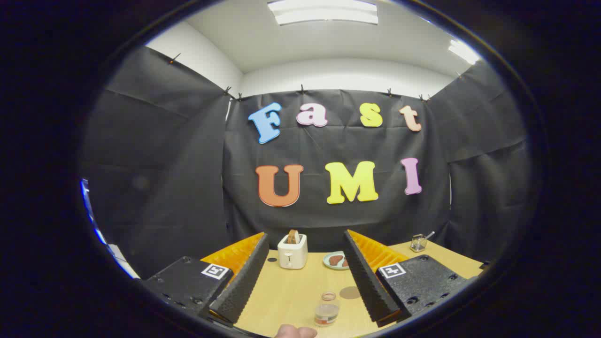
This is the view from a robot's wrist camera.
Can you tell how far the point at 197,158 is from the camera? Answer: 80.3 centimetres
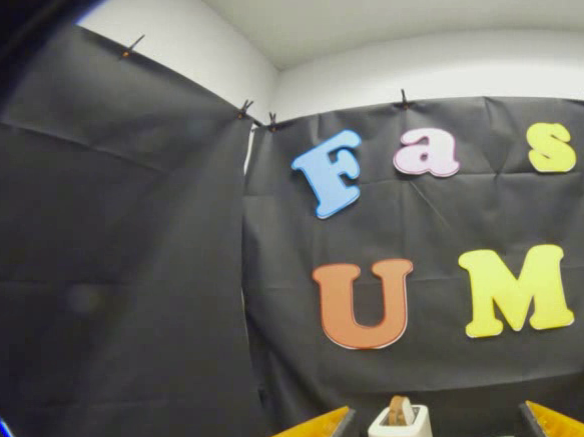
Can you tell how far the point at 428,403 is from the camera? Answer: 73.0 centimetres
